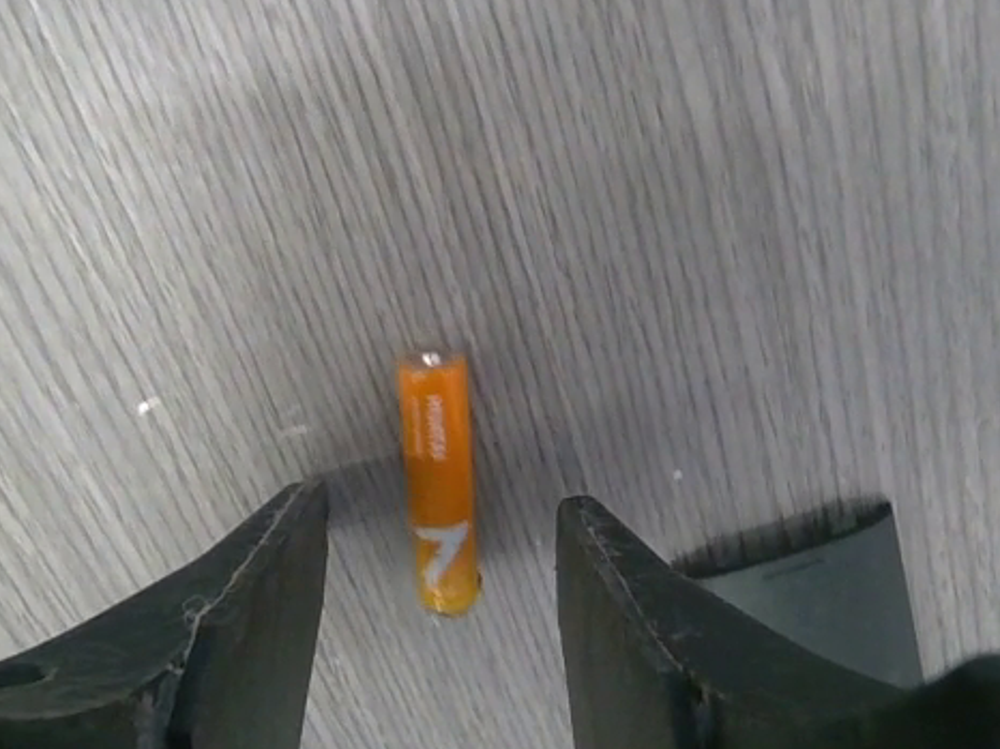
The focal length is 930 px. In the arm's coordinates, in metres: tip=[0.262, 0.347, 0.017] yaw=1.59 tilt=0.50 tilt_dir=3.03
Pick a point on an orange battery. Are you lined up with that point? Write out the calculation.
Orange battery: at (434, 372)
Spot straight below the gripper: (436, 507)
Offset right in the picture ≈ -0.001 m
Offset up in the picture ≈ 0.024 m
Picture right, in the arm's axes = (cos(yaw), sin(yaw)) = (cos(1.59), sin(1.59)) = (-0.019, 1.000)
Picture up, in the arm's axes = (-sin(yaw), cos(yaw)) = (-1.000, -0.019)
Move = offset right · picture right + offset up · picture up = -0.001 · (-0.019, 1.000) + 0.024 · (-1.000, -0.019) = (-0.024, -0.001) m
Target = tip + move = (0.262, 0.347) + (-0.024, -0.001) = (0.238, 0.346) m
Distance to move = √((-0.024)² + (-0.001)²) = 0.024 m
Lined up (within 0.02 m)? 0.024 ≥ 0.02, so no
